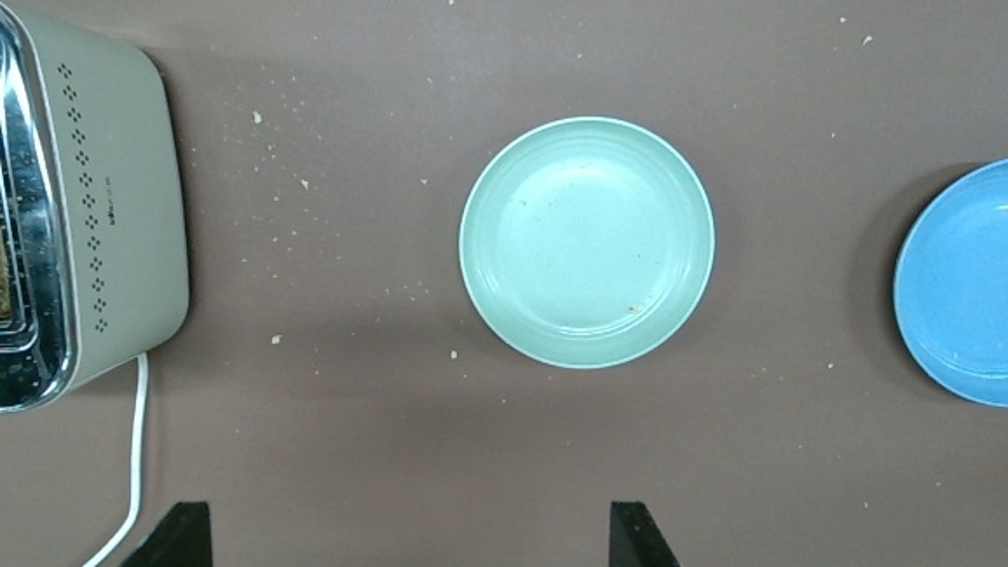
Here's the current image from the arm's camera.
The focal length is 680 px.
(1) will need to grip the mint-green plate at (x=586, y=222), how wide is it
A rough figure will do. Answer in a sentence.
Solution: The span of the mint-green plate at (x=586, y=222) from edge to edge is 20 centimetres.
